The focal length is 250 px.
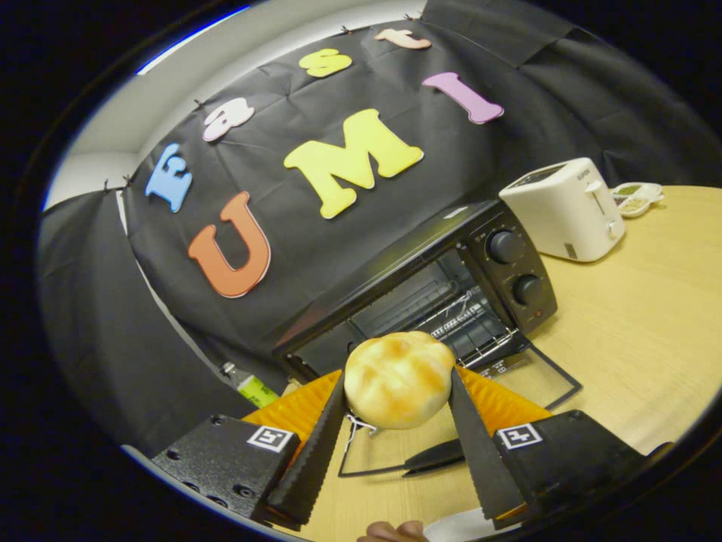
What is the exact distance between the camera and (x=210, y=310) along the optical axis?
28.90 inches

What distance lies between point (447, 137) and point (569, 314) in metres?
0.63

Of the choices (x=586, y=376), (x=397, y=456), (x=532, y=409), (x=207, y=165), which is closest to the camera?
(x=532, y=409)

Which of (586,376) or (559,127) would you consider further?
(559,127)

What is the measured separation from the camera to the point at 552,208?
0.884 feet

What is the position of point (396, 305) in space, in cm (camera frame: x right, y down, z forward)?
(6.6, 7.4, 45.5)

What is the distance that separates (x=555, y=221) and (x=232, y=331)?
91.6 cm

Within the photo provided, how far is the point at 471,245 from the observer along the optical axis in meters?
0.22

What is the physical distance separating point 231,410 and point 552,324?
95.5cm

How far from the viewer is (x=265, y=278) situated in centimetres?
69.6

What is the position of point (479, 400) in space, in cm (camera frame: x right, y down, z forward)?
(5.2, 6.8, 8.8)

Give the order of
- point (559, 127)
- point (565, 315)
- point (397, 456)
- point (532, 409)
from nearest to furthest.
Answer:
point (532, 409)
point (397, 456)
point (565, 315)
point (559, 127)

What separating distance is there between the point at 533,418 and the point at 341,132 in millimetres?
842

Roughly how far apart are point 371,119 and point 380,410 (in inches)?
32.86

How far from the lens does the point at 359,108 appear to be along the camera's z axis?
656mm

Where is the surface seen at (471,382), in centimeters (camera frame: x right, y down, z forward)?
(5.7, 6.8, 10.9)

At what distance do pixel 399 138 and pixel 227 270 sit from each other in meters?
0.70

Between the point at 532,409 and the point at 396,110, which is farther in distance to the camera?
the point at 396,110

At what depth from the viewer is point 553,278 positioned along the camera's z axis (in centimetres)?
31.9

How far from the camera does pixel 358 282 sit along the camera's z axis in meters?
0.29

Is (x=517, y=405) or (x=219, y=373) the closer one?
(x=517, y=405)

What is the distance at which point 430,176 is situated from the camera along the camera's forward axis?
604 mm

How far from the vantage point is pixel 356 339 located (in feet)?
1.37
